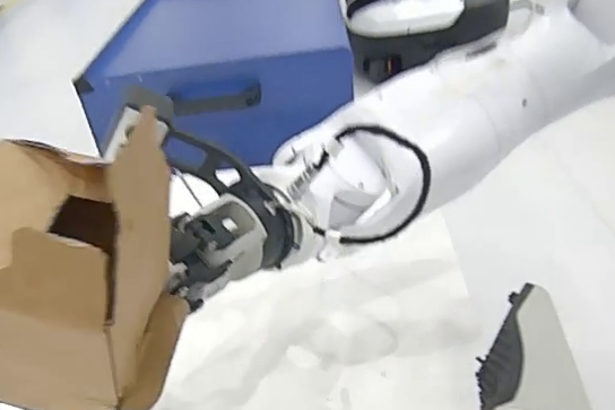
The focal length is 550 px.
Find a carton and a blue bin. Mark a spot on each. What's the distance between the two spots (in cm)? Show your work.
Carton: at (46, 272), depth ≈ 21.3 cm
Blue bin: at (248, 53), depth ≈ 79.5 cm
Offset across the image ≈ 33.1 cm
Depth offset = 79.5 − 21.3 = 58.2 cm
Straight-line distance = √(offset across the image² + depth offset²) = √(33.1² + 58.2²) = 67.0 cm
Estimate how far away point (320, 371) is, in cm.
48.2
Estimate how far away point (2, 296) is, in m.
0.214
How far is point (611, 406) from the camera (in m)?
1.151
